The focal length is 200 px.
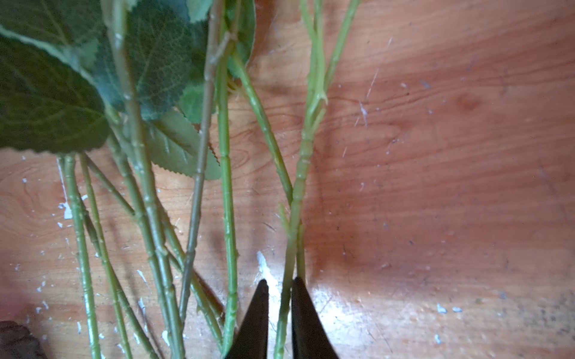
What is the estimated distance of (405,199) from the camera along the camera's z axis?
0.10 metres

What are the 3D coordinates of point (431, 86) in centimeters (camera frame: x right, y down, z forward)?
(7.4, -4.0, 9.9)

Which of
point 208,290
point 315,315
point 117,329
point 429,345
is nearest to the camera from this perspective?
point 315,315

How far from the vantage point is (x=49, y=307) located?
0.566 ft

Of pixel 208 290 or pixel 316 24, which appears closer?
pixel 316 24

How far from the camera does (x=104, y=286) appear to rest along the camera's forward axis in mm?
156

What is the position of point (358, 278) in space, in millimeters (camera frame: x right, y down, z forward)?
(43, 54, 110)

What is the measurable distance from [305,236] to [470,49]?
119mm

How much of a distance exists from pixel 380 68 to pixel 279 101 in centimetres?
5.6

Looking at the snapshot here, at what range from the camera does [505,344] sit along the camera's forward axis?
0.09 m

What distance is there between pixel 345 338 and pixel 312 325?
6.6cm

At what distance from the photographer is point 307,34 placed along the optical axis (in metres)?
0.11

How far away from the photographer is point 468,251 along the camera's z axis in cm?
9.7

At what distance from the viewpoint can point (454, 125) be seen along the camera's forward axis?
97 millimetres

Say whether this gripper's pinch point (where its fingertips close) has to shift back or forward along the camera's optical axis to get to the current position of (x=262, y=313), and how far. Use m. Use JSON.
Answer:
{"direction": "back", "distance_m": 0.023}

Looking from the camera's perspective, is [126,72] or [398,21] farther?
[398,21]

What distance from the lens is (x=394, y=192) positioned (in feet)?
0.34

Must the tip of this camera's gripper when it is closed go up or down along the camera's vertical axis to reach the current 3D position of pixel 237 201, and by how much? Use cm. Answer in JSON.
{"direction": "up", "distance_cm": 3.4}

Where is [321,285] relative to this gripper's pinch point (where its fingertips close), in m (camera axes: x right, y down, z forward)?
(0.024, 0.010, 0.020)

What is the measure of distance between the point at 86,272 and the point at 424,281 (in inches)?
8.89

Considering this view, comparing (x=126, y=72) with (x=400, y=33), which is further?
(x=400, y=33)

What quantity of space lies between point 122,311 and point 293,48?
8.30 inches

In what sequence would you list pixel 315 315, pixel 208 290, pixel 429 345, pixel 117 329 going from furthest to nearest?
pixel 117 329 > pixel 208 290 > pixel 429 345 > pixel 315 315

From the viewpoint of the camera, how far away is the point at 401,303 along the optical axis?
0.10 meters

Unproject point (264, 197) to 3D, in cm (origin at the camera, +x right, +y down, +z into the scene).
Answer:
(-1.0, 1.3, 12.2)

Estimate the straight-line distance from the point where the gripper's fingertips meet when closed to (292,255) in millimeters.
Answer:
15

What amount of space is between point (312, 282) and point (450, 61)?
12.8 cm
